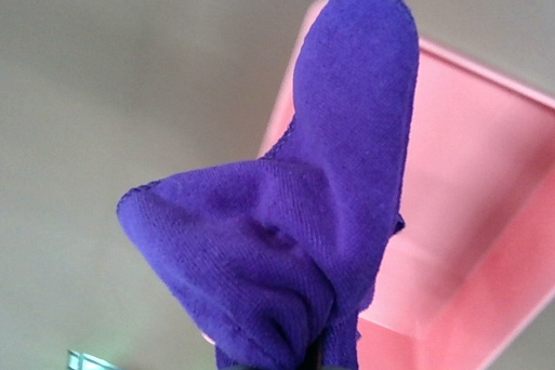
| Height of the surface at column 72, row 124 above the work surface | 0.000 m |
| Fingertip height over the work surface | 0.247 m |
